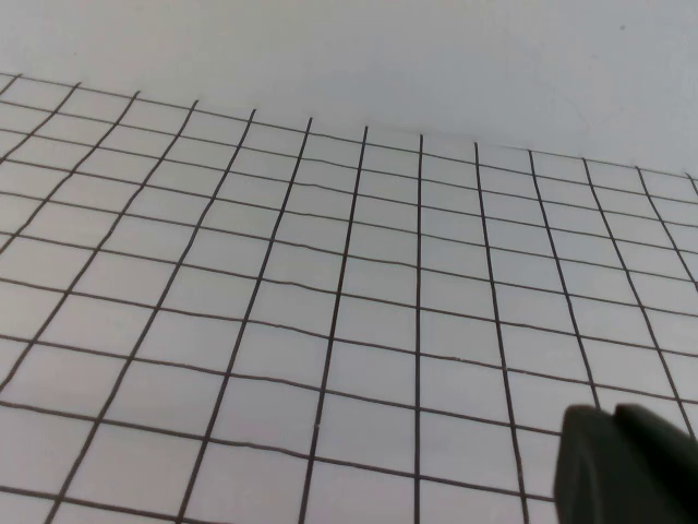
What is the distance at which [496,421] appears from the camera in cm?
33.4

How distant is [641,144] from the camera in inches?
22.31

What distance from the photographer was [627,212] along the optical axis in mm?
525

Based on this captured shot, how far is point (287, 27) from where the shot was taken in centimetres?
51.3

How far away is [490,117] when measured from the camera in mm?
556

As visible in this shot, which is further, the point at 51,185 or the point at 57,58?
the point at 57,58

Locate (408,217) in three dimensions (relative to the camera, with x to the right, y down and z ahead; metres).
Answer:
(0.049, -0.037, 0.467)

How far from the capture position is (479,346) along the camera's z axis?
374 mm

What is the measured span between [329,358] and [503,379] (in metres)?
0.096

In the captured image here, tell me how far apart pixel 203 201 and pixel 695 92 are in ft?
1.321

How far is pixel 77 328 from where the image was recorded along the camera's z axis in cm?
33.5

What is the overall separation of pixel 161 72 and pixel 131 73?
25 millimetres

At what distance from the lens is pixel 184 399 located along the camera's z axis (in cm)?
31.1

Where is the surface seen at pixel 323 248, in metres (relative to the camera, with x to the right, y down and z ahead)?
(-0.011, -0.013, 0.422)

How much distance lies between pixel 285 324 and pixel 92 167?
0.194m

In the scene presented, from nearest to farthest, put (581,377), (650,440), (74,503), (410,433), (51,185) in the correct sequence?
(650,440), (74,503), (410,433), (581,377), (51,185)

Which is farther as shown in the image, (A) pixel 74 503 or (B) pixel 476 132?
(B) pixel 476 132

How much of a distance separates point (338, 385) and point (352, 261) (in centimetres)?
10.5

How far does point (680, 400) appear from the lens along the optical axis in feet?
1.213

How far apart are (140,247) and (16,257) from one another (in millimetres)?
66

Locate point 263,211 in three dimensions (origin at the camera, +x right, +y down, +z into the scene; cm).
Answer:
(-5.2, -3.9, 44.4)

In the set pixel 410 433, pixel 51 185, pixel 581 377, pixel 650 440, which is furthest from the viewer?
pixel 51 185

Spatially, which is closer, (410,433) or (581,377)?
(410,433)
